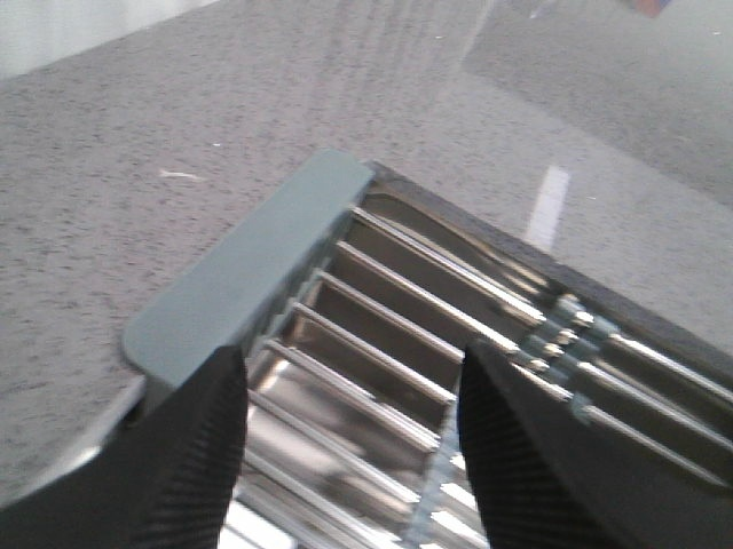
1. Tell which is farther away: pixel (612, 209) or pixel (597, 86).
Pixel (597, 86).
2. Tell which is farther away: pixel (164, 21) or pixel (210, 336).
Pixel (164, 21).
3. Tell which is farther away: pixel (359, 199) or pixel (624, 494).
Pixel (359, 199).
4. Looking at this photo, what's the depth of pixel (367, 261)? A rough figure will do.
38 cm.
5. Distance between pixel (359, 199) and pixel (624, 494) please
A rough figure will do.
29 cm.
